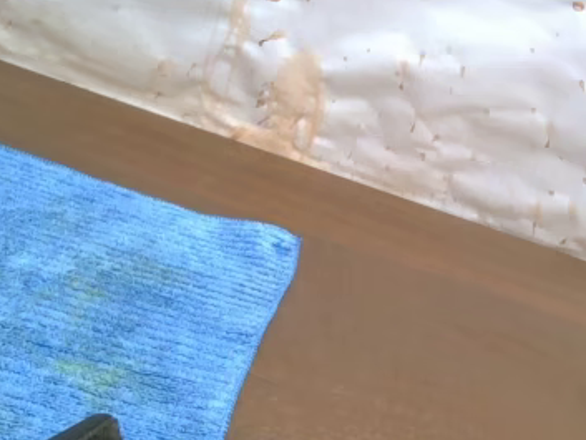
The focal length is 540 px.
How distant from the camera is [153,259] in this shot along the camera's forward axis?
15.70 inches

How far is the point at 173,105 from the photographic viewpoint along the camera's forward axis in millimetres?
632

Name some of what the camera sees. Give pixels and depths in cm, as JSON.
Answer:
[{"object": "white papered wall", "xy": [518, 83], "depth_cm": 54.0}]

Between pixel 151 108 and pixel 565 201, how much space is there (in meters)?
0.48

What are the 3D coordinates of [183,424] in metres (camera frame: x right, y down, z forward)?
(-0.056, 0.106, 0.285)

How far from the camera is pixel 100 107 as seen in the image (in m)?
0.61

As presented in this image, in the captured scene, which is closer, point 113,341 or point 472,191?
point 113,341

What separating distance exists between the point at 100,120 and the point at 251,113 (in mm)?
152

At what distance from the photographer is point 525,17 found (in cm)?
51.6

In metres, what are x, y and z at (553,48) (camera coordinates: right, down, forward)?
(0.263, -0.174, 0.520)

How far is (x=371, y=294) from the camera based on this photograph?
42.9 centimetres

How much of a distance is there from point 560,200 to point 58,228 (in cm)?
49.4

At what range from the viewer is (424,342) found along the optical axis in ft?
1.29

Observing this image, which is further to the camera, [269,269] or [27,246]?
[269,269]

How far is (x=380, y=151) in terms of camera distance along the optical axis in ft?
1.97

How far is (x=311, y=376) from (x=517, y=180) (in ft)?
1.20

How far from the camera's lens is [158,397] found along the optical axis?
11.66 inches

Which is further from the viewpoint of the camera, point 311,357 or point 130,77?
point 130,77
